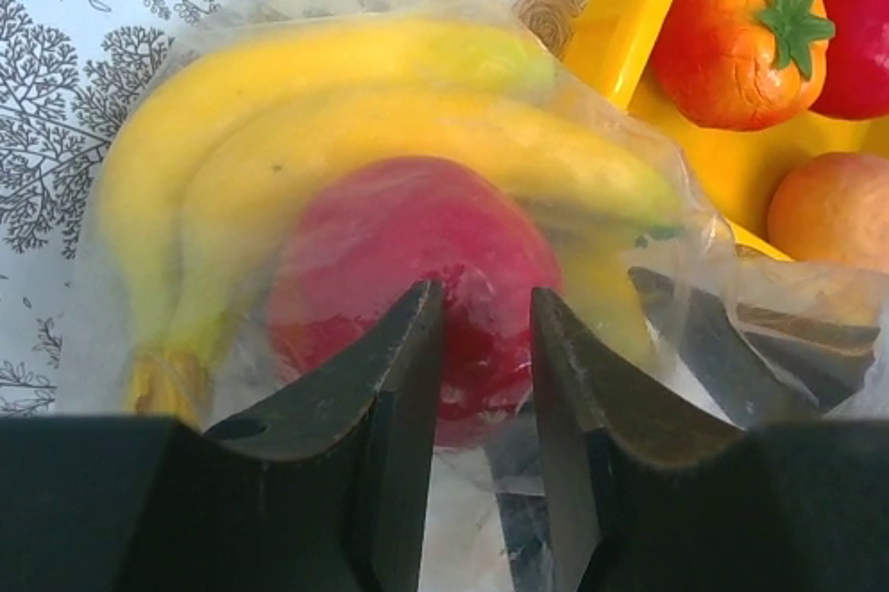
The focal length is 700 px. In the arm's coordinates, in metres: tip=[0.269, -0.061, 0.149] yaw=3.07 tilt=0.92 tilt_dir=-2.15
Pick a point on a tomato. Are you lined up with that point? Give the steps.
Tomato: pixel (741, 45)
Where the gripper would land if lowered straight down: (453, 290)
Error right in the picture ≈ 0.157 m
Error up in the picture ≈ 0.071 m
Picture right, in the arm's axes = (cos(yaw), sin(yaw)) = (cos(3.07), sin(3.07)) = (-0.997, 0.072)
Picture up, in the arm's axes = (-sin(yaw), cos(yaw)) = (-0.072, -0.997)
Move = error right * picture right + error up * picture up = 0.157 * (-0.997, 0.072) + 0.071 * (-0.072, -0.997) = (-0.162, -0.059) m
Target = tip + move = (0.269, -0.061) + (-0.162, -0.059) = (0.107, -0.120) m
Length of the move = sqrt((-0.162)^2 + (-0.059)^2) = 0.172 m
Lined up (within 0.02 m)? 0.172 >= 0.02, so no
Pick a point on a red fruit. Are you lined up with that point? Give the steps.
Red fruit: pixel (888, 54)
Where the gripper would land if lowered straight down: (453, 290)
Error right in the picture ≈ 0.248 m
Error up in the picture ≈ 0.073 m
Picture right, in the arm's axes = (cos(yaw), sin(yaw)) = (cos(3.07), sin(3.07)) = (-0.997, 0.072)
Picture up, in the arm's axes = (-sin(yaw), cos(yaw)) = (-0.072, -0.997)
Move = error right * picture right + error up * picture up = 0.248 * (-0.997, 0.072) + 0.073 * (-0.072, -0.997) = (-0.253, -0.055) m
Target = tip + move = (0.269, -0.061) + (-0.253, -0.055) = (0.016, -0.116) m
Length of the move = sqrt((-0.253)^2 + (-0.055)^2) = 0.259 m
Lined up (within 0.02 m)? 0.259 >= 0.02, so no
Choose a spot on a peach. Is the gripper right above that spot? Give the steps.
Peach: pixel (855, 210)
Where the gripper would land if lowered straight down: (453, 290)
Error right in the picture ≈ 0.249 m
Error up in the picture ≈ 0.001 m
Picture right, in the arm's axes = (cos(yaw), sin(yaw)) = (cos(3.07), sin(3.07)) = (-0.997, 0.072)
Picture up, in the arm's axes = (-sin(yaw), cos(yaw)) = (-0.072, -0.997)
Move = error right * picture right + error up * picture up = 0.249 * (-0.997, 0.072) + 0.001 * (-0.072, -0.997) = (-0.248, 0.017) m
Target = tip + move = (0.269, -0.061) + (-0.248, 0.017) = (0.021, -0.044) m
Length of the move = sqrt((-0.248)^2 + 0.017^2) = 0.249 m
Lined up (within 0.02 m)? 0.249 >= 0.02, so no
